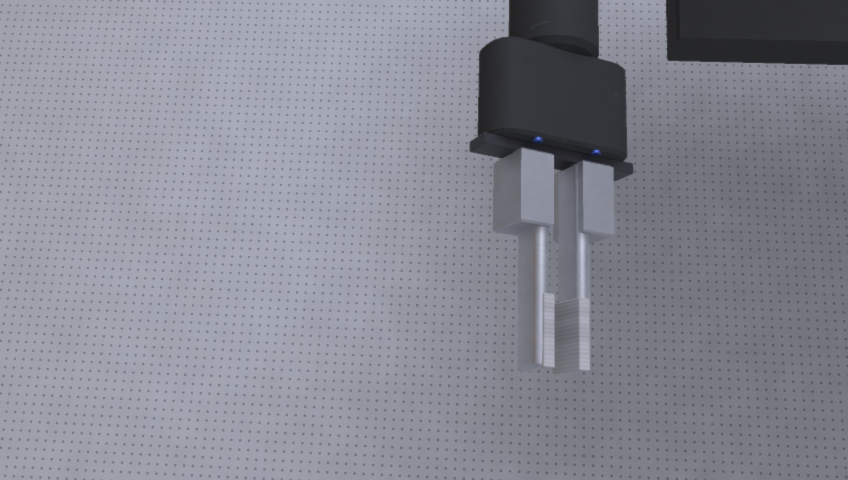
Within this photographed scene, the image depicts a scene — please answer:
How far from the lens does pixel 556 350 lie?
1.464 feet

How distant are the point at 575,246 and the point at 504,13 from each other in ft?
2.849

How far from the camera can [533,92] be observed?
17.45 inches

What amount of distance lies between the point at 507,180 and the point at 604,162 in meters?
0.055

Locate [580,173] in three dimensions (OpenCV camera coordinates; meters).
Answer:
(0.077, -0.033, 0.452)

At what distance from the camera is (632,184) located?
3.889ft

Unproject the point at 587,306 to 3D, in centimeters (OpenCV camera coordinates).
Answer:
(7.7, 3.1, 43.6)

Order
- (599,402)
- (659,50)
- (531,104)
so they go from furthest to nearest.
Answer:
(659,50) > (599,402) > (531,104)

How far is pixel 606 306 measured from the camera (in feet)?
3.759

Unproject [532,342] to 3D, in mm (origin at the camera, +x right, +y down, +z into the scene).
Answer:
(50, 47, 425)

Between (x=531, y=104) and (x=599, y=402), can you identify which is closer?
(x=531, y=104)

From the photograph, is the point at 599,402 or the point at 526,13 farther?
the point at 599,402

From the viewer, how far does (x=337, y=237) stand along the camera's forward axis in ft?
3.881

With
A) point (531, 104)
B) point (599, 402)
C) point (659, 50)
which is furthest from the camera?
point (659, 50)

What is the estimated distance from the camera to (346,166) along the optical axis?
3.961 feet

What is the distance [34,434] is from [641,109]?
0.871 meters

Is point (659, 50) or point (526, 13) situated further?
point (659, 50)

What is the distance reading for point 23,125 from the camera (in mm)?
1241

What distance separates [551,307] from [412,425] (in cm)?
72.1

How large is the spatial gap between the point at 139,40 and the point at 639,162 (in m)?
0.696

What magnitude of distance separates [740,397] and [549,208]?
0.775m

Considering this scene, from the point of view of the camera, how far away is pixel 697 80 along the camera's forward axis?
121.9cm

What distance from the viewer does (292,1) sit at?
127.3cm
